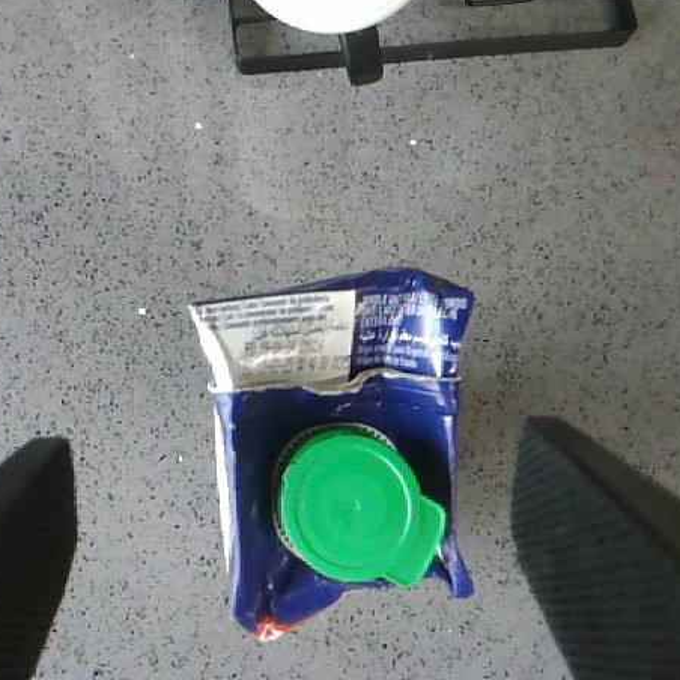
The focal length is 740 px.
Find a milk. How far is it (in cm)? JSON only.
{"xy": [336, 470], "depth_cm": 17.1}
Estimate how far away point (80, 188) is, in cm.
39.9
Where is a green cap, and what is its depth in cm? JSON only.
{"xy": [351, 507], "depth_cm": 16.9}
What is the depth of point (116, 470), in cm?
35.9
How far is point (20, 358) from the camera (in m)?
0.372
